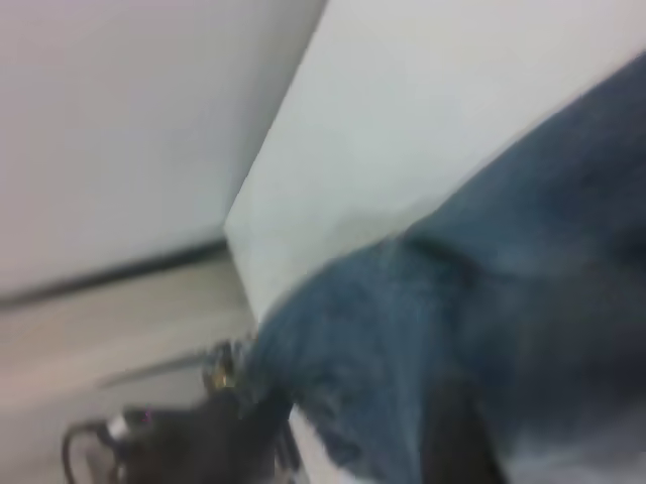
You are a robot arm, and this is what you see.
Quick sanity check: point (113, 364) more than 50 centimetres out from the camera? Reply YES or NO. YES
How much distance separates the camera from point (178, 291)? (Unit: centimetres) 87.6 centimetres
In this picture, how far from the camera is point (112, 298)? (Unit: centimetres) 84.8 centimetres
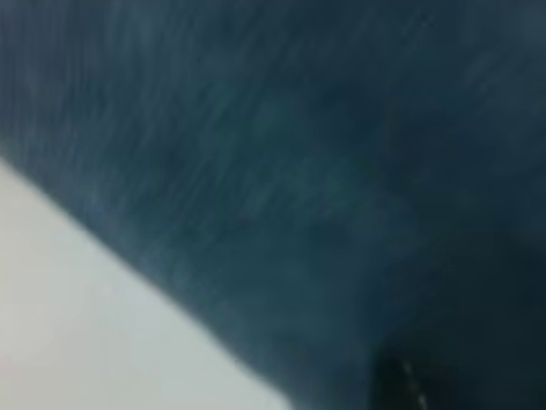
Quick sanity check: point (109, 322) more than 49 centimetres out from the camera? Reply YES or NO. NO
How much distance separates the camera from point (170, 405)? (Unit: centimetres) 24.7 centimetres
In this picture, how far from the camera is point (97, 316)? (Unit: centimetres) 24.5 centimetres
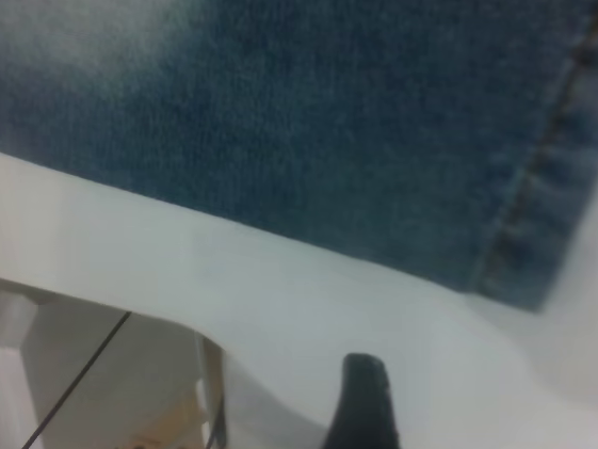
Quick sanity check: point (369, 314) more than 53 centimetres out from the camera? Reply YES or NO. NO
How much distance separates the camera from point (485, 349)? (Unit: centimetres) 21.0 centimetres
In this picture, how far from the camera is point (442, 359)? (Unit: centimetres) 21.9 centimetres
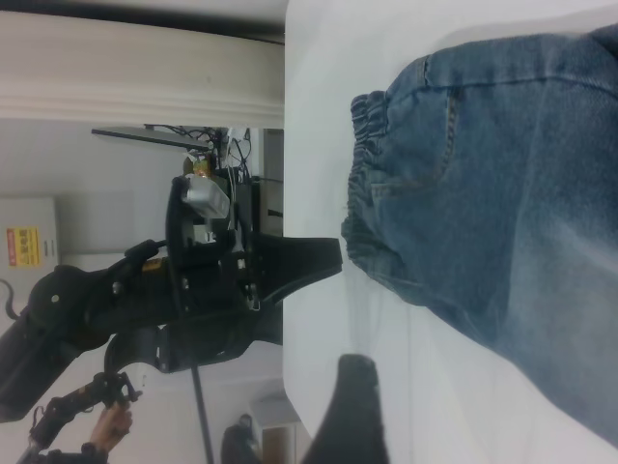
Quick sanity check: point (435, 404) more than 20 centimetres out from the camera? Reply YES or NO. YES
How much distance separates the camera from point (27, 98)? (Unit: centimetres) 74.8 centimetres
In this picture, how far from the camera is point (122, 99)? (Unit: centimetres) 78.0 centimetres
